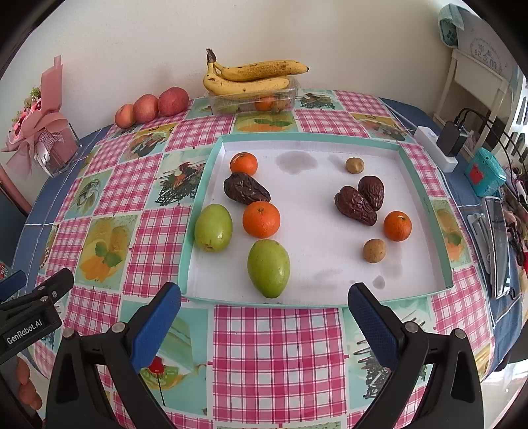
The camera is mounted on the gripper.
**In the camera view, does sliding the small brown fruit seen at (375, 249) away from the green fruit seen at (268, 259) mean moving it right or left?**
Right

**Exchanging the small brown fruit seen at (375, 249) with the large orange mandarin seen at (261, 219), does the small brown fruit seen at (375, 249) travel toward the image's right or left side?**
Left

